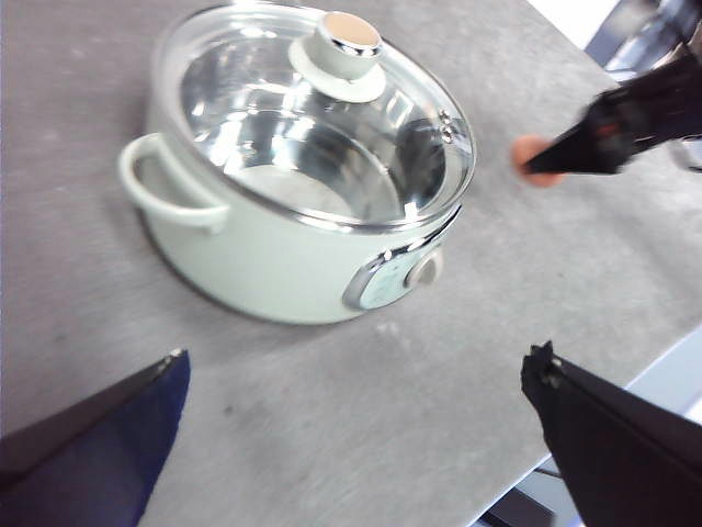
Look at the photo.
**Identify the one closer to the camera: the point at (354, 75) or the point at (119, 408).**
The point at (119, 408).

**Estimate the distance between the camera and the point at (257, 481). (Unit: metres)**
Approximately 0.331m.

**What depth would a depth sensor at the camera report for the point at (246, 300), in metres?**
Approximately 0.360m.

**What's the z-distance of the point at (199, 437) from the camera, in metres?**
Approximately 0.334m.

